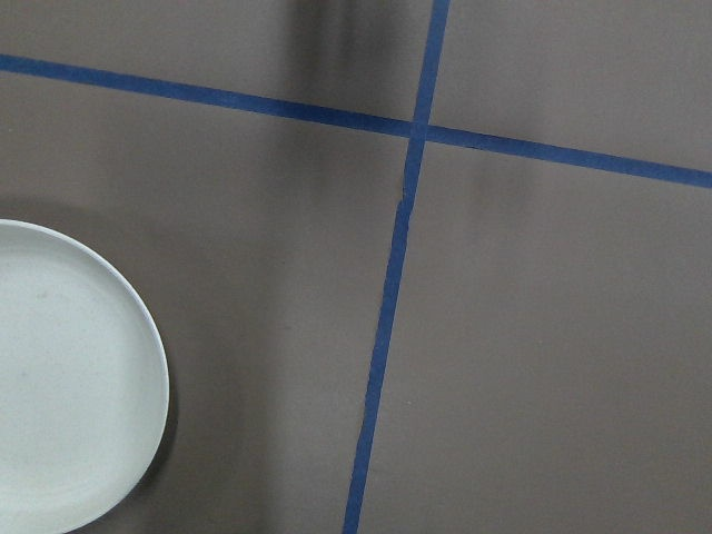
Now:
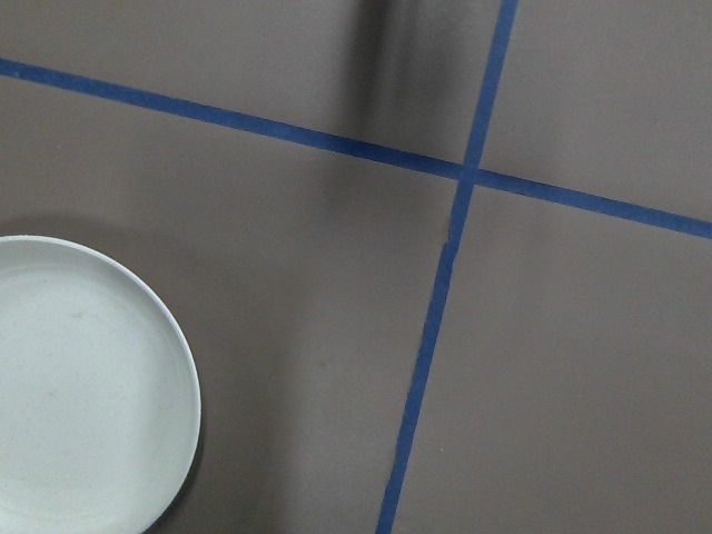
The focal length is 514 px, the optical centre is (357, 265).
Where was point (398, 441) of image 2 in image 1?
[367, 397]
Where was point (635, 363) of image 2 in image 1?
[592, 307]
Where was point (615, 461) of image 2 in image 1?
[578, 403]
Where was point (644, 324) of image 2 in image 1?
[599, 268]
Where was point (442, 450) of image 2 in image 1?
[409, 403]
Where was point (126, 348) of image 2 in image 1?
[93, 325]
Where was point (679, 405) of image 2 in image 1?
[636, 345]
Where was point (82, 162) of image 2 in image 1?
[35, 144]
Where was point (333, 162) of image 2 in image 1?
[283, 128]
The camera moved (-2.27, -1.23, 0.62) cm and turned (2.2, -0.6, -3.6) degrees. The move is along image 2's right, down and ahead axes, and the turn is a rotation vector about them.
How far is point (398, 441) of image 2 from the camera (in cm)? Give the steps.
In image 1: (367, 397)
Lens distortion: small
With the camera's turn undone = (367, 397) rotated by (-2.2, 0.6, 3.6) degrees = (363, 419)
Parallax in x = 363 - 398 = -35 px
Pixels from centre = 363 - 357 = 6 px
Depth = (focal length · move right - pixels from centre · move ahead) / parallax = (514 · (-2.27) - 6 · 0.62) / (-35) = (-1166.78 - 3.72) / (-35) = -1170.5 / (-35) = 33.4 cm
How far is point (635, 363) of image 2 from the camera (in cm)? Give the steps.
In image 1: (592, 307)
Lens distortion: small
With the camera's turn undone = (592, 307) rotated by (-2.2, 0.6, 3.6) degrees = (596, 342)
Parallax in x = 596 - 635 = -39 px
Pixels from centre = 596 - 357 = 239 px
Depth = (focal length · move right - pixels from centre · move ahead) / parallax = (514 · (-2.27) - 239 · 0.62) / (-39) = (-1166.78 - 148.18) / (-39) = -1314.96 / (-39) = 33.7 cm
